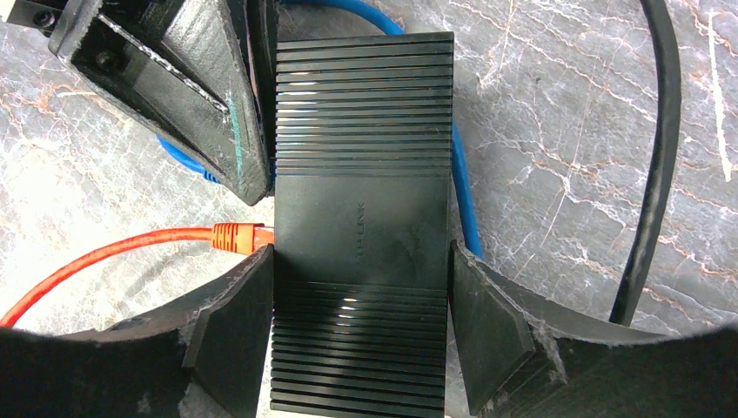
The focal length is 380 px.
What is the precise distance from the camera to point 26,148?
9.33 inches

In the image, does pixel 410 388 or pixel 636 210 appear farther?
pixel 636 210

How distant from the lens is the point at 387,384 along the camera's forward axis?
13.3 centimetres

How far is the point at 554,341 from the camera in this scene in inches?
2.55

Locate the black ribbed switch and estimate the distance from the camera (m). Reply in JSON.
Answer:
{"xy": [361, 209], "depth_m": 0.136}

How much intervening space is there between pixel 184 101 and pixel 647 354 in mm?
150

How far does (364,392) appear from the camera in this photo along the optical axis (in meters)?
0.134

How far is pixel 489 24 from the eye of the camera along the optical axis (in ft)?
0.567

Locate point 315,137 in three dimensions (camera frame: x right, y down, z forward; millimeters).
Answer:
(-19, -27, 139)

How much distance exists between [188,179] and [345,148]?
11.4 centimetres

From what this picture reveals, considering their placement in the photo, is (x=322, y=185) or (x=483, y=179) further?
(x=483, y=179)

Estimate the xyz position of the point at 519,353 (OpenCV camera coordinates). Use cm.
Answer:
(3.2, 3.0, 7.9)

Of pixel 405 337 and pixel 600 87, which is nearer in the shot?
pixel 405 337

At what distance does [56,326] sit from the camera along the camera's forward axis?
0.221 metres

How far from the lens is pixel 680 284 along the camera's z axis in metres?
0.148

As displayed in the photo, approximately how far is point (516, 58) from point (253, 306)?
15.1 centimetres

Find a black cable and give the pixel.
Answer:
(657, 148)

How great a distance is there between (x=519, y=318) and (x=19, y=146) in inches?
12.08

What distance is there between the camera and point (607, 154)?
0.157m

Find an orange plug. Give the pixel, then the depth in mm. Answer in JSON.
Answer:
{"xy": [237, 236], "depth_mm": 156}
